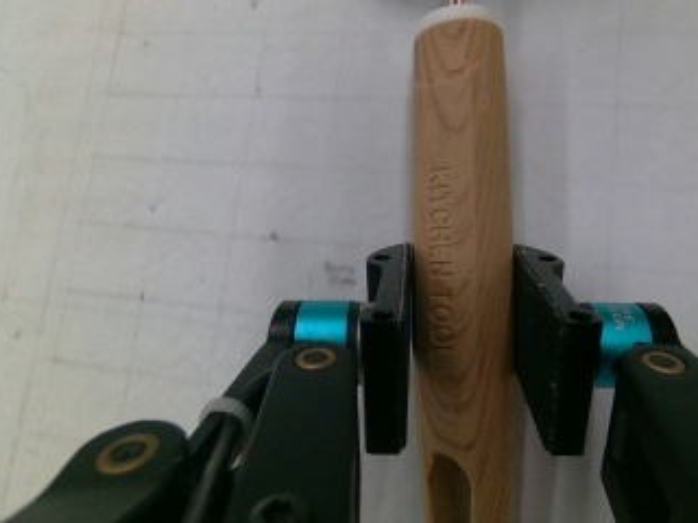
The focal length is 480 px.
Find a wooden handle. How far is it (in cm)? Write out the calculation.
Position in the image: (463, 245)
Endpoints: (415, 271), (511, 269)
Apparent span = √((511 − 415)² + (271 − 269)²) = 96 px
True span ≈ 1.8 cm
Depth = focal length × true span / apparent span = 480 × 1.8 / 96 = 9.0 cm
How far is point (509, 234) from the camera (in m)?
0.090
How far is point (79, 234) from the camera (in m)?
0.134
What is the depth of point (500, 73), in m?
0.093
